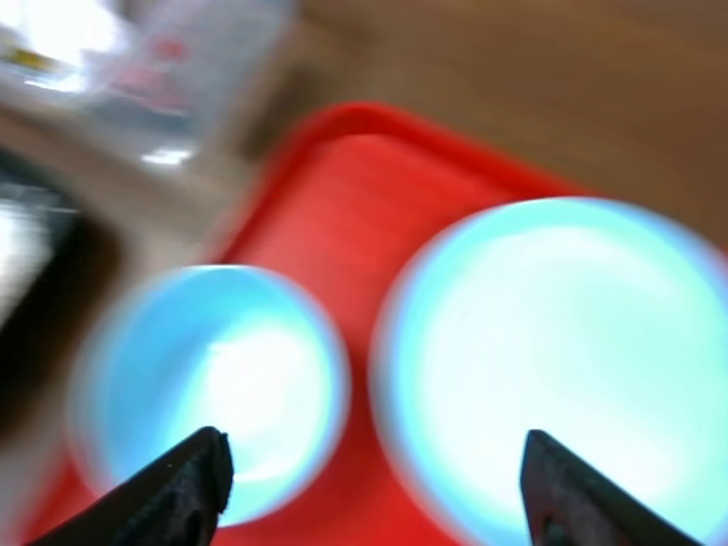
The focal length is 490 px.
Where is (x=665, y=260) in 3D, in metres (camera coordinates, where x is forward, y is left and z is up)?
(0.252, -0.157, 0.007)

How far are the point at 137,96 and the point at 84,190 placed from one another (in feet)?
0.347

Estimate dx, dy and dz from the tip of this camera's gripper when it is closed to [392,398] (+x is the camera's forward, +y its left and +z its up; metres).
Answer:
(0.158, -0.013, -0.030)

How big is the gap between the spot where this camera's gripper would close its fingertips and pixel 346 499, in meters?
0.173

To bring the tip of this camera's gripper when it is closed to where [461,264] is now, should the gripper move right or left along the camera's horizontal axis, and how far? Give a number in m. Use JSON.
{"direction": "right", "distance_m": 0.052}

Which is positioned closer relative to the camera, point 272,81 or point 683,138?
point 683,138

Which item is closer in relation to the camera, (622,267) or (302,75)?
(622,267)

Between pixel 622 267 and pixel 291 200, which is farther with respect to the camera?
pixel 291 200

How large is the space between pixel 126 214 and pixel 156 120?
0.072 m

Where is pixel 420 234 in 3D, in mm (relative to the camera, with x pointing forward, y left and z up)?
(290, -34, 23)

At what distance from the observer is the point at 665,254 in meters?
0.251

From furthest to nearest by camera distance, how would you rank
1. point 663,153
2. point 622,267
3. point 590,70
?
1. point 590,70
2. point 663,153
3. point 622,267

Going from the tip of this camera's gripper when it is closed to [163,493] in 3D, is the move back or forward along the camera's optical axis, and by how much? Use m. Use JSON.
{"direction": "back", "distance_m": 0.027}

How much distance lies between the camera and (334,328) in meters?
0.277

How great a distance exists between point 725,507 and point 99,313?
341mm

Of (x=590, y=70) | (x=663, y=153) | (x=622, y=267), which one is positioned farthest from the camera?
(x=590, y=70)

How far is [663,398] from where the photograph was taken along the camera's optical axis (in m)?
0.244

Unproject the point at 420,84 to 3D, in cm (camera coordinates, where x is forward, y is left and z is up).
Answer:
(32.5, -3.8, 12.5)

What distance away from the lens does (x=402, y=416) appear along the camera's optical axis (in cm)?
24.6

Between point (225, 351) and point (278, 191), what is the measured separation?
0.101 meters

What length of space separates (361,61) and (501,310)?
0.638ft

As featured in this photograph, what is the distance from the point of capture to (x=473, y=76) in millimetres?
323

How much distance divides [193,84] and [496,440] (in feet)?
0.843

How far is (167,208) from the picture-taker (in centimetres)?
31.4

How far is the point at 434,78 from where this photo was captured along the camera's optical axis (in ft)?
1.067

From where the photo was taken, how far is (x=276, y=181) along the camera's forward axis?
302 millimetres

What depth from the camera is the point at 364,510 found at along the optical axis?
0.806 ft
